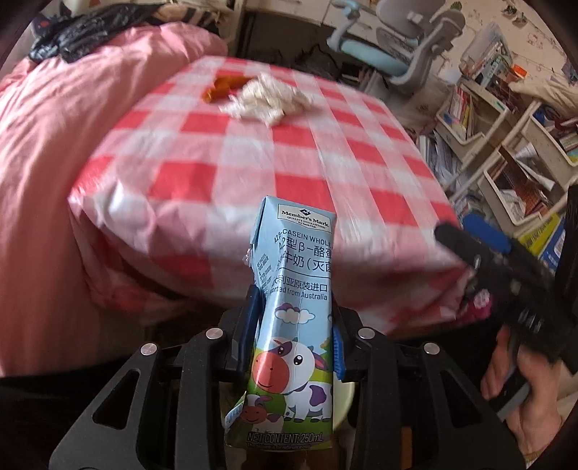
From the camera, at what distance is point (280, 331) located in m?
0.084

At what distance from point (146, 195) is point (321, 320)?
0.535ft

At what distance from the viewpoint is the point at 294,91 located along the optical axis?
0.284 metres

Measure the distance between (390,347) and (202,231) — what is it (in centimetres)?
14.9

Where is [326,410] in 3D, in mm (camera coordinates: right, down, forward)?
(15, 67, 65)

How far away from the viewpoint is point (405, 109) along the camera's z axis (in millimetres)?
843

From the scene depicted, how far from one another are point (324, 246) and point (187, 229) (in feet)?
0.358

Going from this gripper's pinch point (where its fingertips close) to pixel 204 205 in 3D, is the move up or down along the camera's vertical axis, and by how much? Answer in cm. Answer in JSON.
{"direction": "up", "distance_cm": 5.8}

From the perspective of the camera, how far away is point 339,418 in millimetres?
229

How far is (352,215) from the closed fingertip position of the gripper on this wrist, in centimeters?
11.6

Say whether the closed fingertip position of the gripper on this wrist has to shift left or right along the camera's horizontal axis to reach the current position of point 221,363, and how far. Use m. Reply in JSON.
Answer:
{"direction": "left", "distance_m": 0.023}

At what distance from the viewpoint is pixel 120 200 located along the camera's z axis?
148mm

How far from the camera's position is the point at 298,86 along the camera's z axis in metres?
0.390

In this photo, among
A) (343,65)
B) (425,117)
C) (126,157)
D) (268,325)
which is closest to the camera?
(268,325)

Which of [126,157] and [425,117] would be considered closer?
[126,157]

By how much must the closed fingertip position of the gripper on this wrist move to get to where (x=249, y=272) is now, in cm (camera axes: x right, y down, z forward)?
(-3.6, -0.1, 7.2)

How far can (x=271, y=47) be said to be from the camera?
1224mm

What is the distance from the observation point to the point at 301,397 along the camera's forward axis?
67 mm

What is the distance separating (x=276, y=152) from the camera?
0.779 feet

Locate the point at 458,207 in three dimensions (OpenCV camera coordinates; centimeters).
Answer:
(70.7, -11.3, 71.6)

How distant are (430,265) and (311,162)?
0.183m

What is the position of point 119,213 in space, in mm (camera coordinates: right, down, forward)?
(-142, -18, 149)

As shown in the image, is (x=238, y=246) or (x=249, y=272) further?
(x=249, y=272)

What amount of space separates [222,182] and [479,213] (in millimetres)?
998

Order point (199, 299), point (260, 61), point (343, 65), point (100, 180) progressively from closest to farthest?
1. point (100, 180)
2. point (199, 299)
3. point (260, 61)
4. point (343, 65)

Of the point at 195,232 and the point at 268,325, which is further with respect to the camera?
the point at 195,232

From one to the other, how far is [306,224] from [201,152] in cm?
15.2
